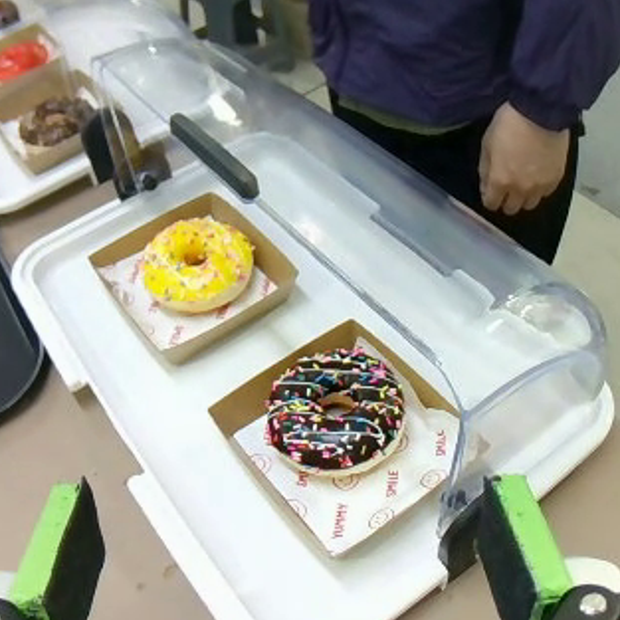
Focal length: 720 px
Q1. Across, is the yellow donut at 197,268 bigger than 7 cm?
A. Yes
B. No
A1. A.

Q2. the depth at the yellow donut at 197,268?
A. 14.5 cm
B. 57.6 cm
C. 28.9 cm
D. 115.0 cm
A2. B.

